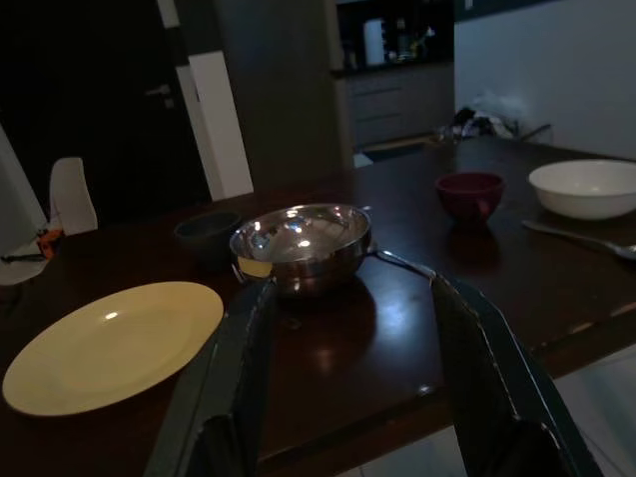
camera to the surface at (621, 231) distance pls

It's roughly 51.8 centimetres from the lens.

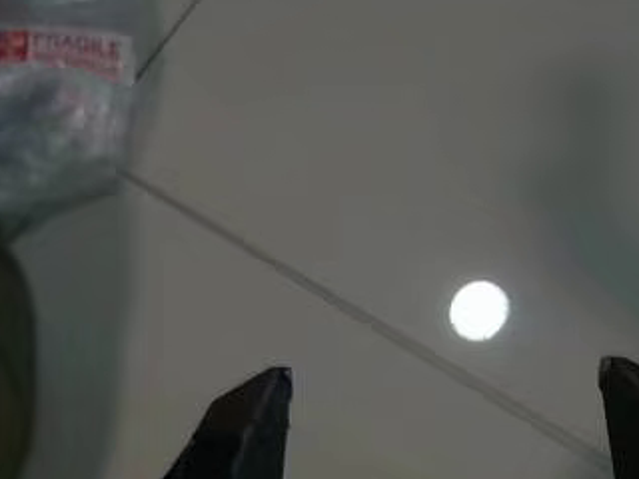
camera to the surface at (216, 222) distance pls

It's roughly 79.7 centimetres from the lens.

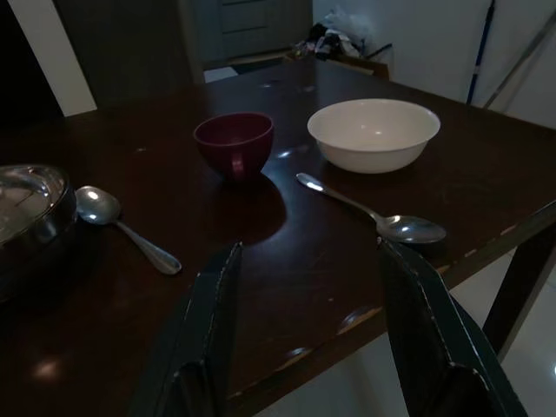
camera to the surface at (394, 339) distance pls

It's roughly 9.2 centimetres from the lens.

